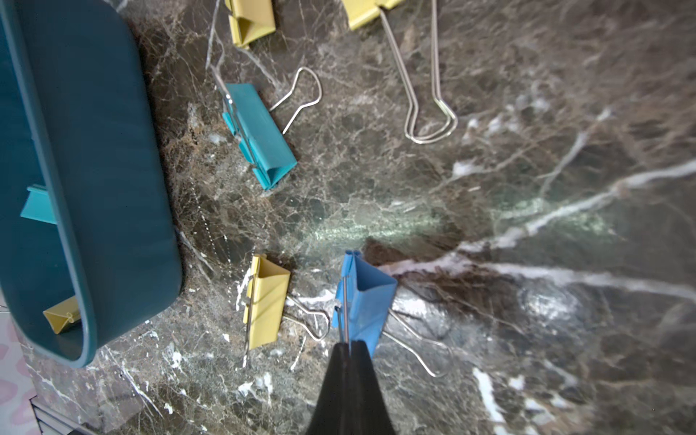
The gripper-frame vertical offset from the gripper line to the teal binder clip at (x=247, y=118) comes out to 7.4 cm up.
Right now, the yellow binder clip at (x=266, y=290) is 6.9 cm from the gripper tips.
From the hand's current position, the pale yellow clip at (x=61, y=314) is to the left.
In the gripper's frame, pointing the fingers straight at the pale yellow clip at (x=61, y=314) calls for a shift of 22.5 cm left and 6.2 cm down.
